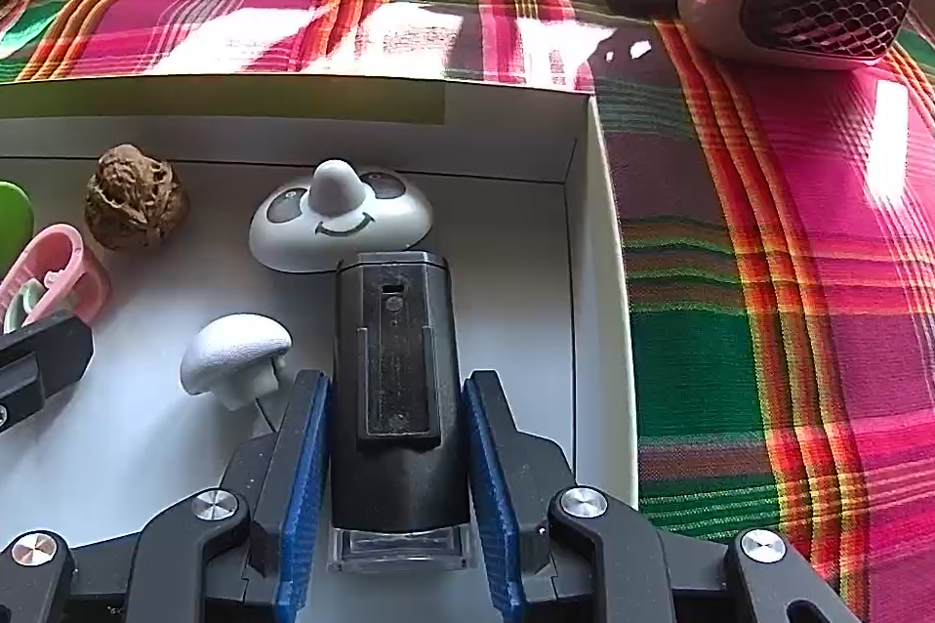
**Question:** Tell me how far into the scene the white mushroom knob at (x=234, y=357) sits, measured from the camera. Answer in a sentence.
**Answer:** The camera is 4.6in from the white mushroom knob at (x=234, y=357).

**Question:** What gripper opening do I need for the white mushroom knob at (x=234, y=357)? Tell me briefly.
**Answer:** Best guess: 0.8in.

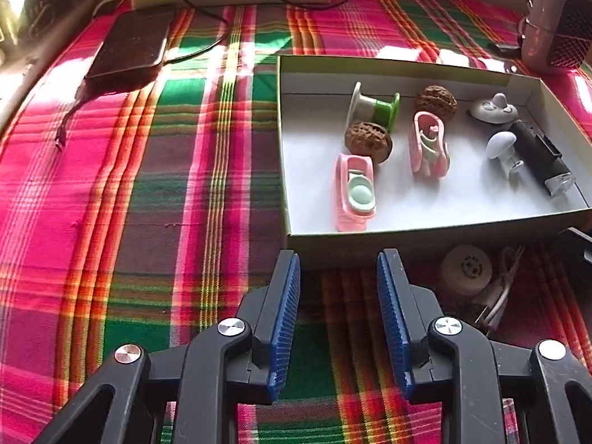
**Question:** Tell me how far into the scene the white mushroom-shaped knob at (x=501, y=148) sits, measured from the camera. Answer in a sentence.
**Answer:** The camera is 9.0in from the white mushroom-shaped knob at (x=501, y=148).

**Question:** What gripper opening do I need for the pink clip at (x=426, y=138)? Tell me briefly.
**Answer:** Best guess: 0.9in.

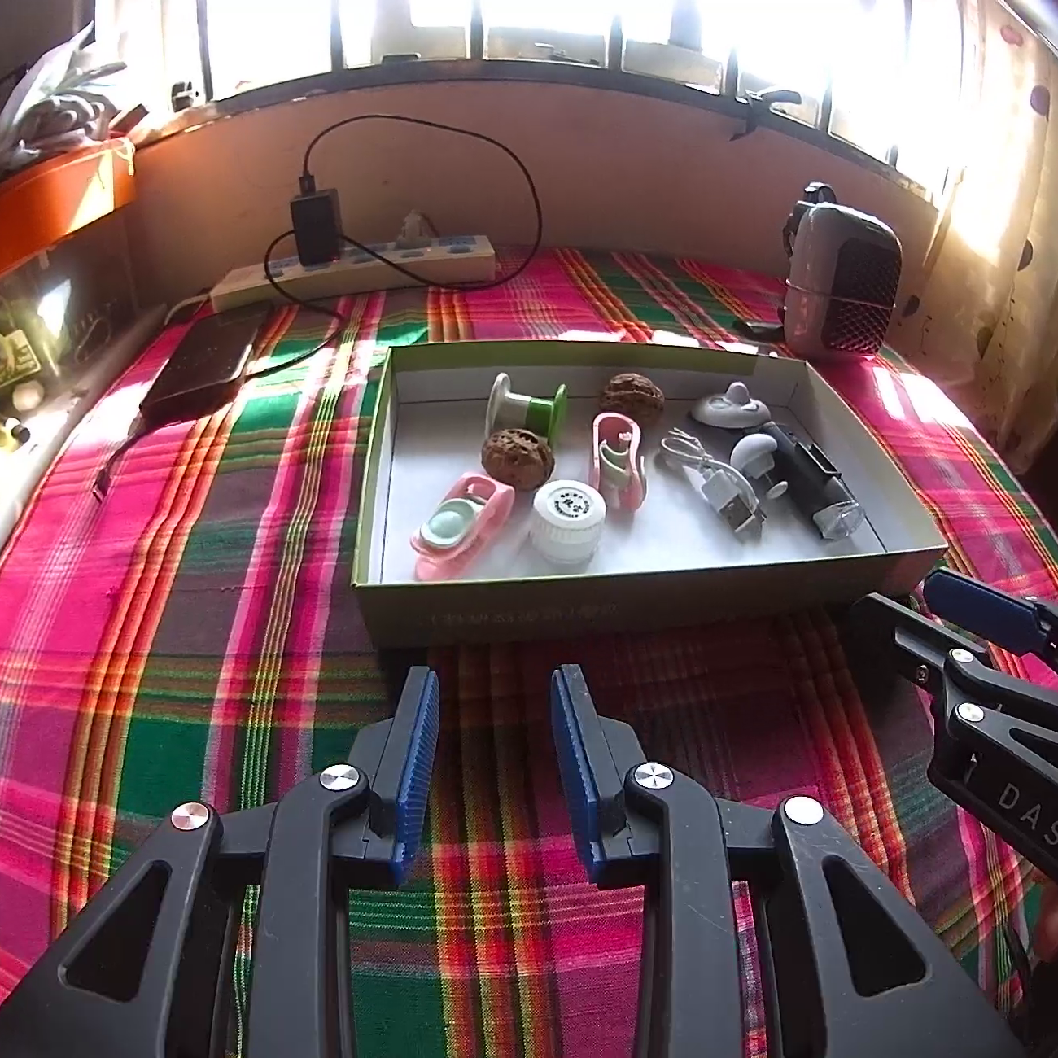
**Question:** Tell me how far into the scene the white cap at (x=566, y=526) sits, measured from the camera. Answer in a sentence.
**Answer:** The camera is 6.8in from the white cap at (x=566, y=526).

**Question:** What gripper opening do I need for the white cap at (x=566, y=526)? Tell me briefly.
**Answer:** Best guess: 1.0in.

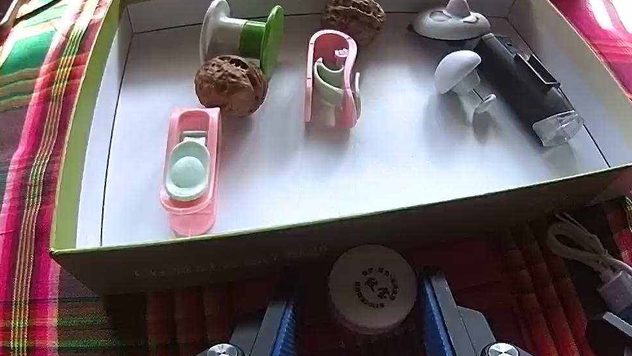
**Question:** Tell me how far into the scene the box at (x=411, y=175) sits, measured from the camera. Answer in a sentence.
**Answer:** The camera is 6.3in from the box at (x=411, y=175).

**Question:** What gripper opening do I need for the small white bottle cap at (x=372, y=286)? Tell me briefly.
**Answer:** Best guess: 1.0in.

